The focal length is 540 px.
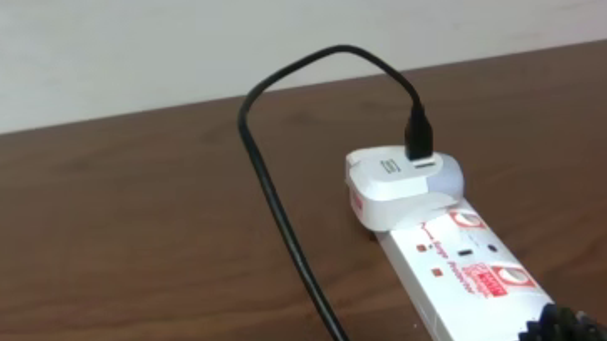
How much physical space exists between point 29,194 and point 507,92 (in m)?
0.472

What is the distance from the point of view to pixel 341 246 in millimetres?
378

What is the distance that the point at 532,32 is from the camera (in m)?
0.664

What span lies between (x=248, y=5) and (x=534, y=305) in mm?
416

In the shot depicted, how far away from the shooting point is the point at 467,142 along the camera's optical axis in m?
0.486

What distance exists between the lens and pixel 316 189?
44.0 cm

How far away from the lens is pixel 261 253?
1.244 feet

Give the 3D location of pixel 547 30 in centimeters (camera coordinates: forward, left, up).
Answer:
(66.7, -28.3, 16.4)

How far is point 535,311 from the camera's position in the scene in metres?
0.290

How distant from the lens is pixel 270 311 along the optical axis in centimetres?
33.0

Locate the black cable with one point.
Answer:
(301, 259)

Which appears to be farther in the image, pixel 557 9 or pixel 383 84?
pixel 557 9

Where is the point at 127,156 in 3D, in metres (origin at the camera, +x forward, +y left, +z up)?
(0.516, 0.172, 0.014)

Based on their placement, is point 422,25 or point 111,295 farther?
point 422,25

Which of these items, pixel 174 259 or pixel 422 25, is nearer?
pixel 174 259

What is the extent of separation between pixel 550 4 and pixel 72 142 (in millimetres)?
559

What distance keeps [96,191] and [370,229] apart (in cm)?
24.8

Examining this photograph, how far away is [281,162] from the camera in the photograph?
481 mm
